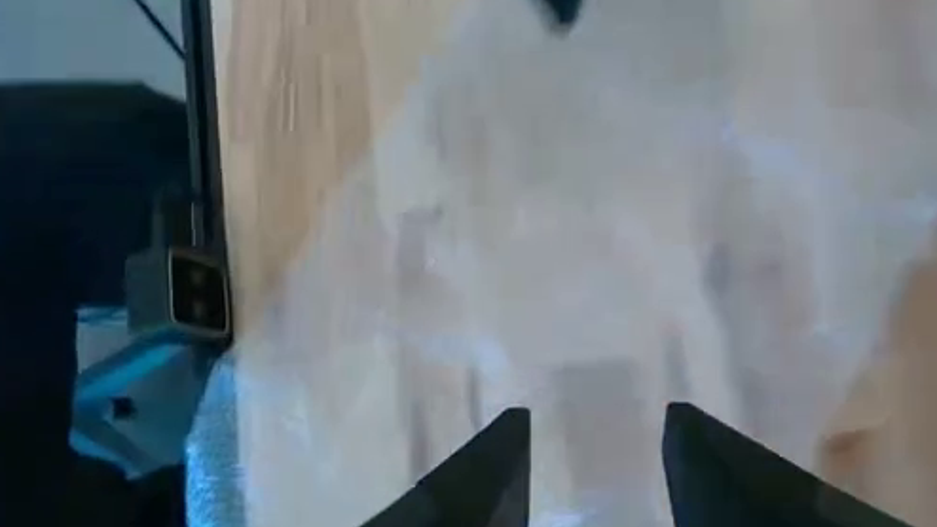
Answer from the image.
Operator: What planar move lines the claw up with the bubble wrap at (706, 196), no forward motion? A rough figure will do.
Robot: Right by 8 centimetres, up by 1 centimetre.
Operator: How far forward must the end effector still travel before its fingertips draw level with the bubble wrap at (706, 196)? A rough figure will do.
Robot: 25 centimetres.
